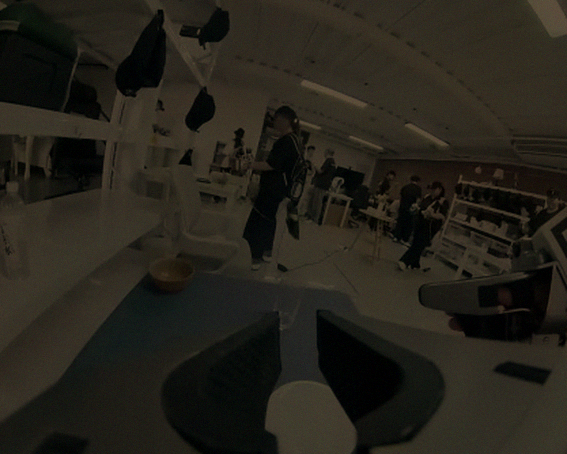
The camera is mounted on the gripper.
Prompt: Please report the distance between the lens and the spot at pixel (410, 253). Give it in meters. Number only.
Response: 2.97

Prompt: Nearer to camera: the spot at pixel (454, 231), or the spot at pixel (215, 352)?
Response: spot at pixel (215, 352)

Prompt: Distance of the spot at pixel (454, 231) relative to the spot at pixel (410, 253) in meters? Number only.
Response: 1.66

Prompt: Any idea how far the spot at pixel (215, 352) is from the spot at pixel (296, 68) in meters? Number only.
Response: 4.29

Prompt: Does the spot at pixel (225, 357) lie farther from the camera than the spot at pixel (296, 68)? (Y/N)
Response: N

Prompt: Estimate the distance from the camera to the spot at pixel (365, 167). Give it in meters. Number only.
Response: 4.92

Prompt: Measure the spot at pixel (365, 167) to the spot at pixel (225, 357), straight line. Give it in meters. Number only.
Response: 5.54

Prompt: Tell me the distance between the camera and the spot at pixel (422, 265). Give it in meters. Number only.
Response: 3.25

